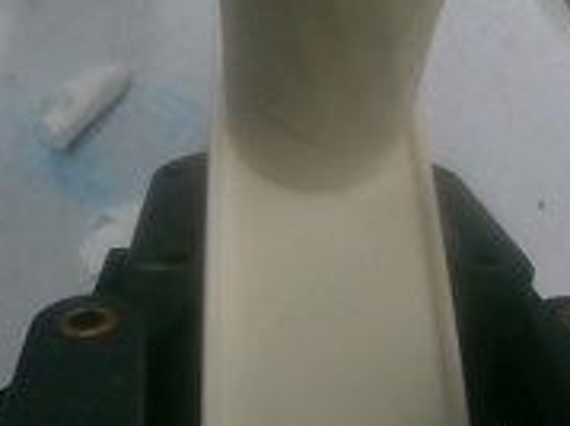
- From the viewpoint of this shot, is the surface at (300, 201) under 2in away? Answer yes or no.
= no
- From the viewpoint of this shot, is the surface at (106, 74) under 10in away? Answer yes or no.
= yes
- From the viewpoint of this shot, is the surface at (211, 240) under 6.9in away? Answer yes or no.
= yes
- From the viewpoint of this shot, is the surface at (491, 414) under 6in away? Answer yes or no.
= yes
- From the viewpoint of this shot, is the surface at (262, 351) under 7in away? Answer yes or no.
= yes
